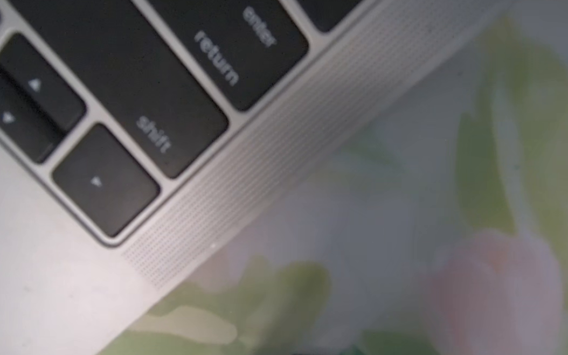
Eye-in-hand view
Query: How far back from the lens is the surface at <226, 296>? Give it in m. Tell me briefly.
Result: I'd estimate 0.085 m.
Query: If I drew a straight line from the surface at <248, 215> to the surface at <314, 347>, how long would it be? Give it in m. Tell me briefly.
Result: ~0.035 m
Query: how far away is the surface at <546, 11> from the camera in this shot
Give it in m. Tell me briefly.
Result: I'd estimate 0.065 m.
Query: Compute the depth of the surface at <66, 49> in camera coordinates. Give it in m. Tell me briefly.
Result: The camera is 0.067 m from the surface at <66, 49>.
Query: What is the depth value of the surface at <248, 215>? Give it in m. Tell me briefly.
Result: The depth is 0.078 m.
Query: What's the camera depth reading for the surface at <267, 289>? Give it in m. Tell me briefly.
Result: It's roughly 0.084 m from the lens.
